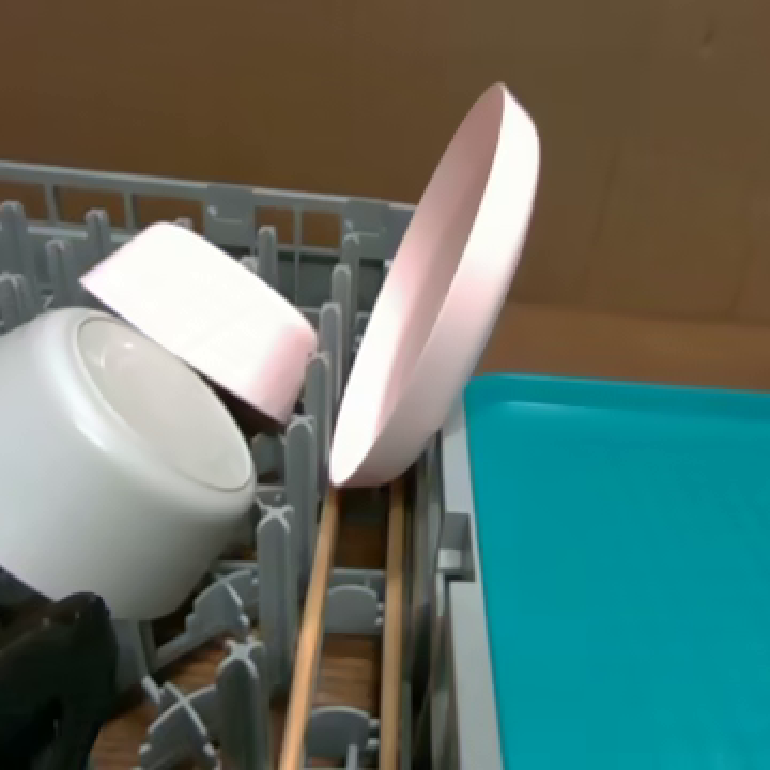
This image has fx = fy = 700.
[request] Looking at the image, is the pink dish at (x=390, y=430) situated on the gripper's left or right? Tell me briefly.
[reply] Should be left.
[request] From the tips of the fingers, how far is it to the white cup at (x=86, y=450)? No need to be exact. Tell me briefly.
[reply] I estimate 15 cm.
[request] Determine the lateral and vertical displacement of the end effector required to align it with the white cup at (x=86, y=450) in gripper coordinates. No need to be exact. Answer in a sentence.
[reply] Move the gripper 11 cm to the left and 3 cm down.
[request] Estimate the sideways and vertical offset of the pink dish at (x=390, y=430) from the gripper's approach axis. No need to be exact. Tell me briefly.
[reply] Shift 2 cm to the left and 5 cm down.
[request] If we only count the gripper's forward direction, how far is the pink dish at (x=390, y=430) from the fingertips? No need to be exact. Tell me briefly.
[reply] The pink dish at (x=390, y=430) is 14 cm ahead.
